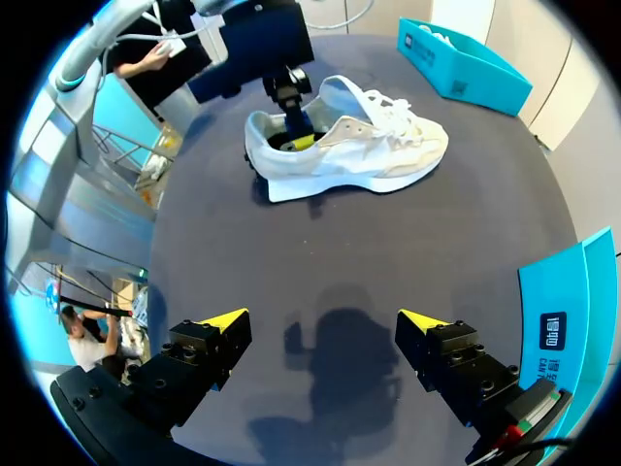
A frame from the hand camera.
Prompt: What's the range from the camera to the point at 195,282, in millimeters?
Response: About 263 mm

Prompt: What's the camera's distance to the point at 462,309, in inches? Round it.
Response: About 8 in

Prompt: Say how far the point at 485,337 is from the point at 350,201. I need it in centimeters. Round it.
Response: About 28 cm

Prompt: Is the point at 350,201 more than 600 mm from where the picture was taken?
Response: No

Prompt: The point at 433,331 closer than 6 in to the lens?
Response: Yes

